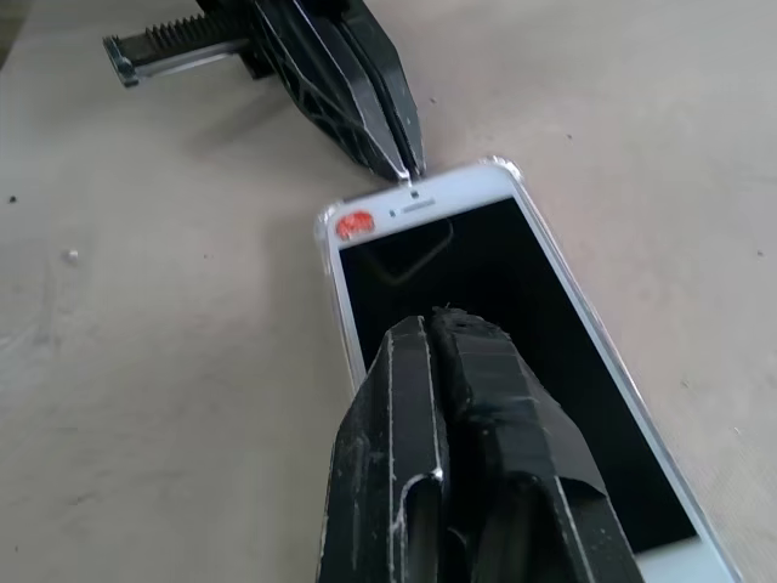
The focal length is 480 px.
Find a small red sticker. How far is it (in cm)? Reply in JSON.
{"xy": [357, 224], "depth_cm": 13.9}
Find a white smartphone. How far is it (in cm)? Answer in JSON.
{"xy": [459, 237], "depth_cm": 13.2}
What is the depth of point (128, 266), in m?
0.153
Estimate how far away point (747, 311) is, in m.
0.114
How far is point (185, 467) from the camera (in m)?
0.118
